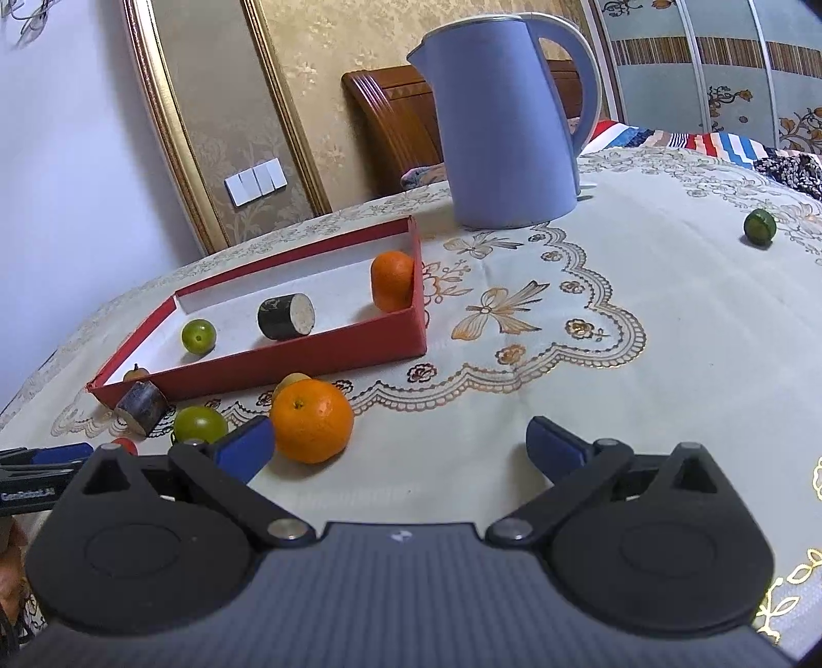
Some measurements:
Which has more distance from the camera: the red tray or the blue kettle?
blue kettle
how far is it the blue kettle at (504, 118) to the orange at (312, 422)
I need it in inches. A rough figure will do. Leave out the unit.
13
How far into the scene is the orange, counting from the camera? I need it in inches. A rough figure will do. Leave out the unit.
7
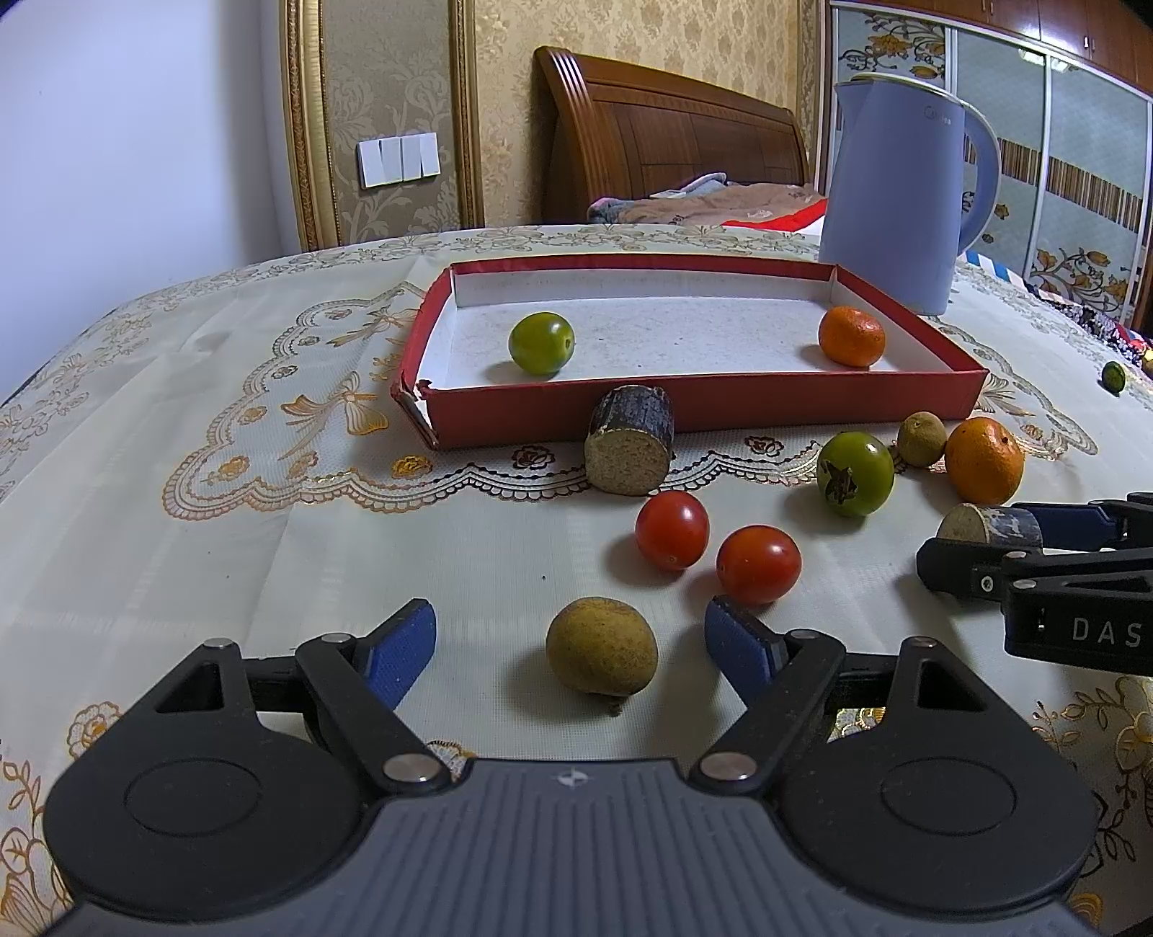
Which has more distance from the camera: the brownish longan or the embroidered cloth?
embroidered cloth
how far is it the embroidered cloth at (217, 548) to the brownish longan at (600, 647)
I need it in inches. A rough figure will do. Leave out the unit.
6
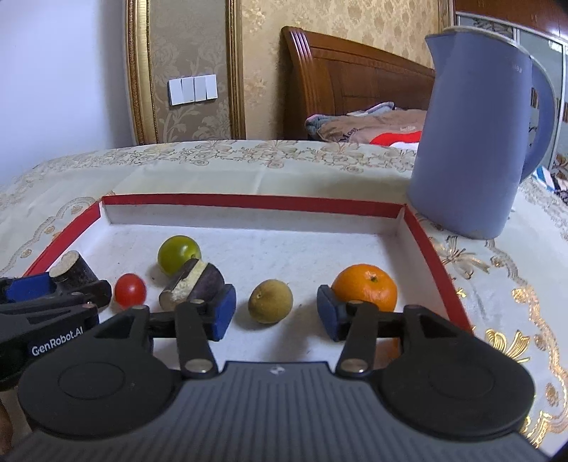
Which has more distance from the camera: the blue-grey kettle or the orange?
blue-grey kettle
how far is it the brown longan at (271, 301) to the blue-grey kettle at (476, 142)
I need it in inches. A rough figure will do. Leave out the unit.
10
